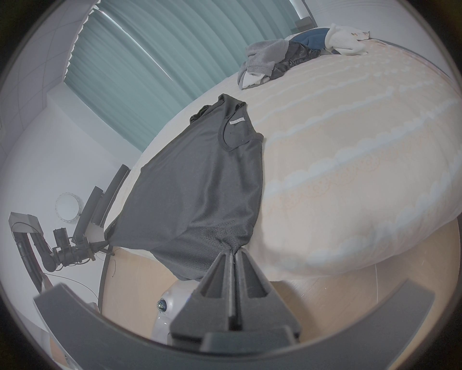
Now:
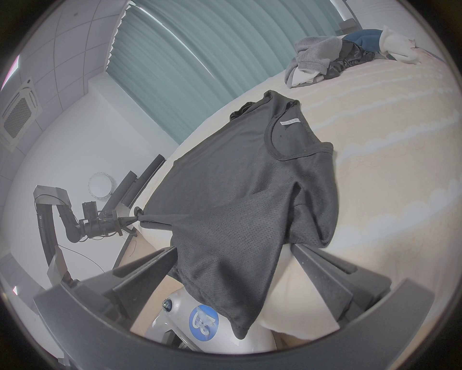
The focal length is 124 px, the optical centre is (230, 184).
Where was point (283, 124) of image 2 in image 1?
[232, 123]
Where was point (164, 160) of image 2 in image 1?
[128, 169]
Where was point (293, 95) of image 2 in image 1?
[243, 97]
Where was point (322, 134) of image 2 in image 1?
[258, 127]
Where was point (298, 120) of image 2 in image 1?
[243, 119]
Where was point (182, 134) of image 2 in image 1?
[144, 140]
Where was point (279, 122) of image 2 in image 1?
[229, 122]
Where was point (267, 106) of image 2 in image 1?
[221, 108]
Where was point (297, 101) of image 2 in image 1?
[244, 103]
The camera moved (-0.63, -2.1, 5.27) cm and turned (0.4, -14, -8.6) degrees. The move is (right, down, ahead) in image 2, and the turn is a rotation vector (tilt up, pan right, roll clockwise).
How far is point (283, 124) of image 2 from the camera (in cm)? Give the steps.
Same point in image 1: (232, 123)
Lens distortion: too large to triangulate
Estimated depth ≈ 18.4 cm
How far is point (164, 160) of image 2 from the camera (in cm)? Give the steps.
Same point in image 1: (128, 169)
Lens distortion: too large to triangulate
Estimated depth ≈ 233.3 cm
